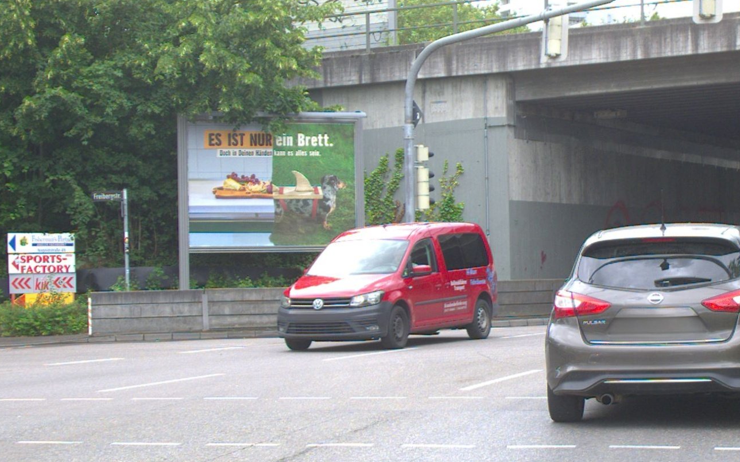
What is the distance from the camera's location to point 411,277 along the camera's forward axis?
92.0ft

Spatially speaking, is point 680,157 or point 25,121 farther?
point 680,157

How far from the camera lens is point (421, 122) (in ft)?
149

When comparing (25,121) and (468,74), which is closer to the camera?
(25,121)

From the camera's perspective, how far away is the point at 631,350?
45.6 ft

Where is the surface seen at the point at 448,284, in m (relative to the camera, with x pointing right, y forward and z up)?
(1.15, 28.71, -0.77)

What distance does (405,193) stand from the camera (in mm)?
45631

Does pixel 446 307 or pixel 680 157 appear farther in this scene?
pixel 680 157

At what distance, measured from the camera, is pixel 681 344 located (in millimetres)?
13891

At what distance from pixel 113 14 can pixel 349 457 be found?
92.4 feet

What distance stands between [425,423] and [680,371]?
2.40 meters

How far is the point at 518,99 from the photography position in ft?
145

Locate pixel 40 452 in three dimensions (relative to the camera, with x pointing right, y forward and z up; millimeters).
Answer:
(-2260, 13504, -1510)

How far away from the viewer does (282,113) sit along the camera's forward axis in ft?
130

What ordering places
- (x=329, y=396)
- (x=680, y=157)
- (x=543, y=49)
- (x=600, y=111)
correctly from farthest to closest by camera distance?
(x=680, y=157) → (x=600, y=111) → (x=543, y=49) → (x=329, y=396)

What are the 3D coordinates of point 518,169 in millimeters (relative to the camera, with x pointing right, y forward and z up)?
(3331, 44279, 1382)

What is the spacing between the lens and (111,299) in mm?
36542

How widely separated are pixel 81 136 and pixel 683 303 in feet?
102

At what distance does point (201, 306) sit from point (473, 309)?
8591mm

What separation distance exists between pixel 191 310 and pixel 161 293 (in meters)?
0.65

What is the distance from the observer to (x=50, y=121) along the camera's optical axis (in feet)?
129

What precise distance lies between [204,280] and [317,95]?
4.36m

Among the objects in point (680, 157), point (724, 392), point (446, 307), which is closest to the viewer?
point (724, 392)
